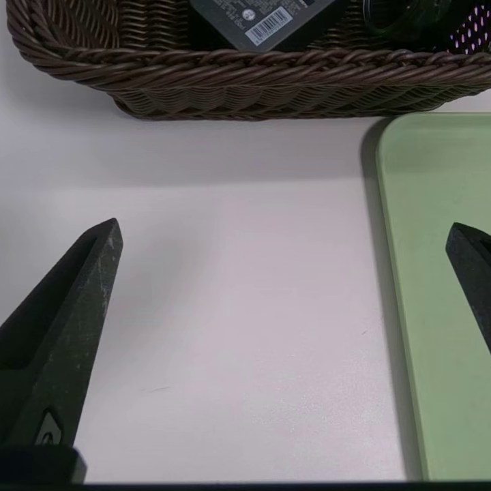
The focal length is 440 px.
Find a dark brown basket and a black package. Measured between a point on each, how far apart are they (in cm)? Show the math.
Dark brown basket: at (115, 36), depth ≈ 29.5 cm
Black package: at (260, 26), depth ≈ 27.2 cm
Gap in the image plane ≈ 9.8 cm
Depth gap = 29.5 - 27.2 = 2.3 cm
Distance = √(gap in the image plane² + depth gap²) = √(9.8² + 2.3²) = 10.1 cm
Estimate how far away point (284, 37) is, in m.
0.273
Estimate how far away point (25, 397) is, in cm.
6.6
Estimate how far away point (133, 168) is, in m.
0.294
